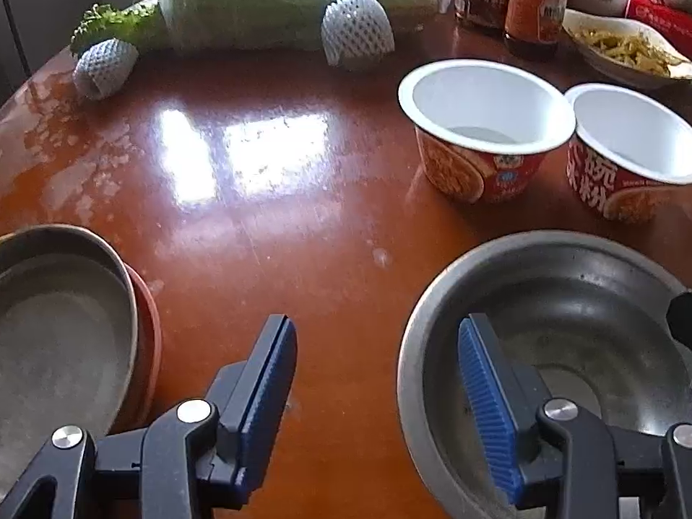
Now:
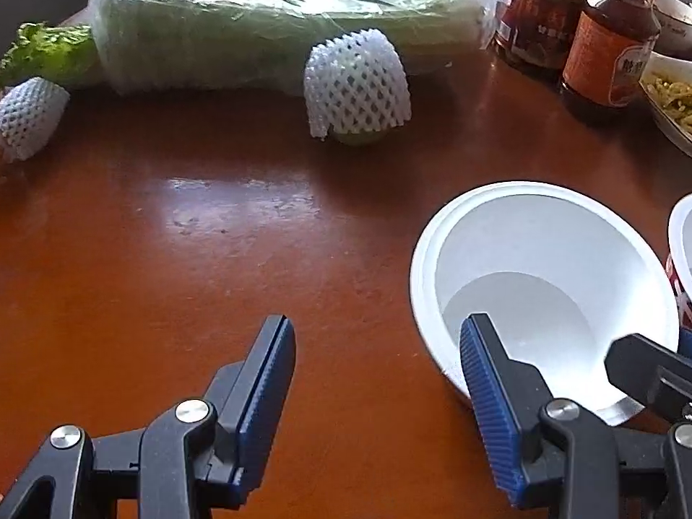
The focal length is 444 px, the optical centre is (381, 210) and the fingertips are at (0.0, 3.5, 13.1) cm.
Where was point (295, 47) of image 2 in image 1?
[313, 14]
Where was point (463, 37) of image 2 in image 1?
[427, 2]
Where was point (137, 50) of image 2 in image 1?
[196, 19]
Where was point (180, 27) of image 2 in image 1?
[230, 0]
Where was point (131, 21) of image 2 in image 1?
out of view
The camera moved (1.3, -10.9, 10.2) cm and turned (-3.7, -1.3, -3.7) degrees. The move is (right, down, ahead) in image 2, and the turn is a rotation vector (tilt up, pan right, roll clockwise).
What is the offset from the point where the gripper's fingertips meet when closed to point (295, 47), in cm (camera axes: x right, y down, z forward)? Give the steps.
Match in image 1: (313, 14)
Lens distortion: too large to triangulate
Depth by eye ≈ 26.0 cm
Right of the camera ≈ -5.4 cm
Down from the camera ≈ -10.2 cm
Offset = (right, down, depth) - fingertips = (-5.4, -10.2, 26.0) - (0.0, 3.5, 13.1) = (-5.4, -13.7, 12.9) cm
Would the fingertips close on that exact spot? no
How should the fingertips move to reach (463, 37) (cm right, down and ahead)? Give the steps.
Match in image 1: (427, 2)
Lens distortion: too large to triangulate
Depth by eye ≈ 28.5 cm
Right of the camera ≈ 5.6 cm
Down from the camera ≈ -11.9 cm
Offset = (right, down, depth) - fingertips = (5.6, -11.9, 28.5) - (0.0, 3.5, 13.1) = (5.6, -15.4, 15.4) cm
Would the fingertips close on that exact spot? no
